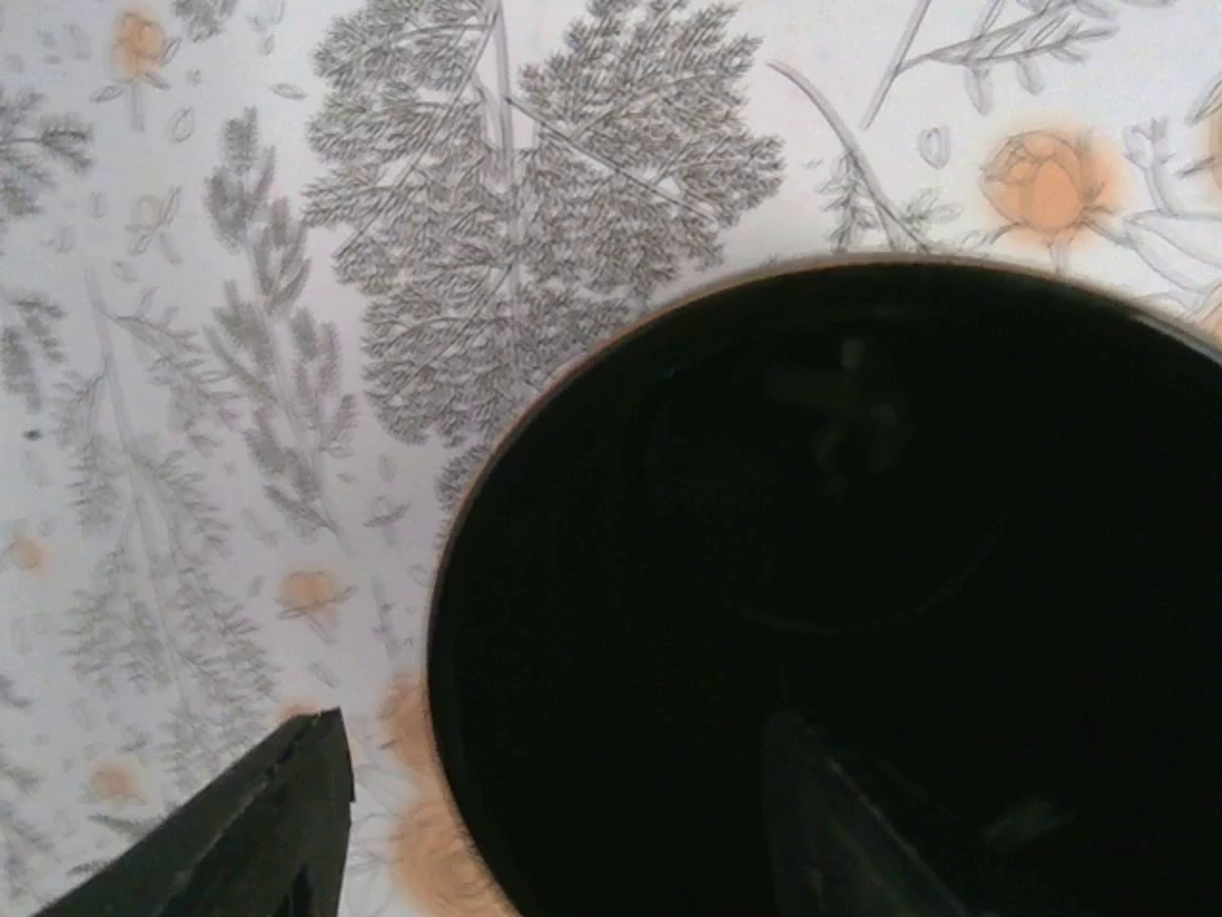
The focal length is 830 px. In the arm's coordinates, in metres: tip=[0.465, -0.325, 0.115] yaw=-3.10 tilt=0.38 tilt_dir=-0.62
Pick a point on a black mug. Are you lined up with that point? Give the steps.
Black mug: at (913, 507)
Spot straight below the gripper: (553, 755)
Error right in the picture ≈ 0.046 m
Error up in the picture ≈ 0.009 m
Picture right, in the arm's axes = (cos(yaw), sin(yaw)) = (cos(-3.10), sin(-3.10)) = (-0.999, -0.042)
Picture up, in the arm's axes = (-sin(yaw), cos(yaw)) = (0.042, -0.999)
Move = error right · picture right + error up · picture up = 0.046 · (-0.999, -0.042) + 0.009 · (0.042, -0.999) = (-0.046, -0.011) m
New position = tip + move = (0.465, -0.325) + (-0.046, -0.011) = (0.419, -0.336) m
Distance to move = √((-0.046)² + (-0.011)²) = 0.047 m
Lined up (within 0.02 m)? 0.047 ≥ 0.02, so no
